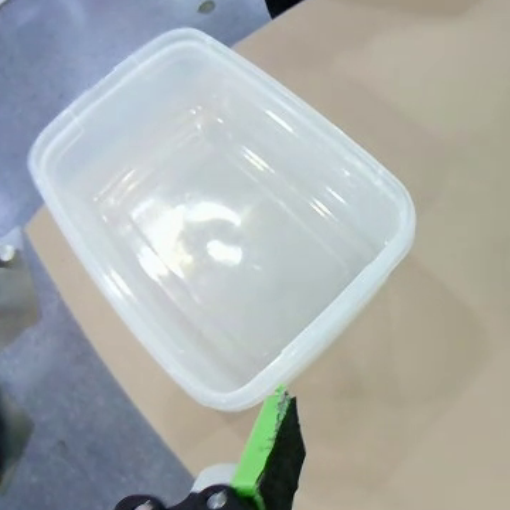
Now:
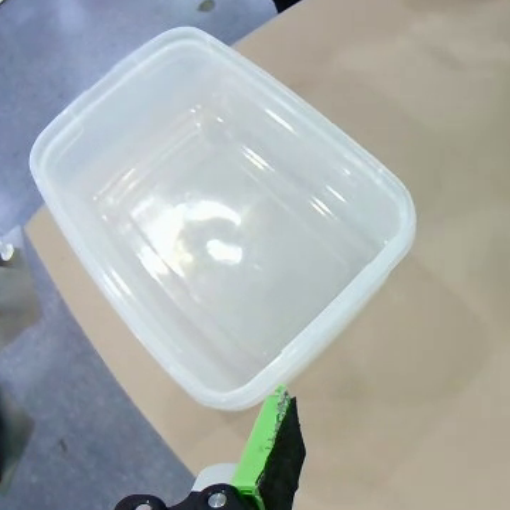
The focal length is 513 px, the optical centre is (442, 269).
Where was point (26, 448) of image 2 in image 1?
[25, 449]
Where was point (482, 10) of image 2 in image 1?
[481, 12]
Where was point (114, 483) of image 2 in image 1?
[113, 484]
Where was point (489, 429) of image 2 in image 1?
[488, 430]
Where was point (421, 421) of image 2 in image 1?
[421, 421]
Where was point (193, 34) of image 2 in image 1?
[193, 35]
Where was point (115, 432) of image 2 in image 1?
[115, 433]
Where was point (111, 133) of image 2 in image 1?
[111, 135]
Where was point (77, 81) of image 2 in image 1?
[77, 82]
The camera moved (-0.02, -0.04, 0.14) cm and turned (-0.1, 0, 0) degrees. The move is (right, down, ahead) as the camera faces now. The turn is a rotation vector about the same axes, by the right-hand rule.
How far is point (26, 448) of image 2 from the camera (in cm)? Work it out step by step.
In image 1: (25, 449)
Lens distortion: too large to triangulate
Depth: about 111.3 cm
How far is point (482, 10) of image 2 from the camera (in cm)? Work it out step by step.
In image 1: (481, 12)
Lens distortion: too large to triangulate
Depth: about 61.4 cm
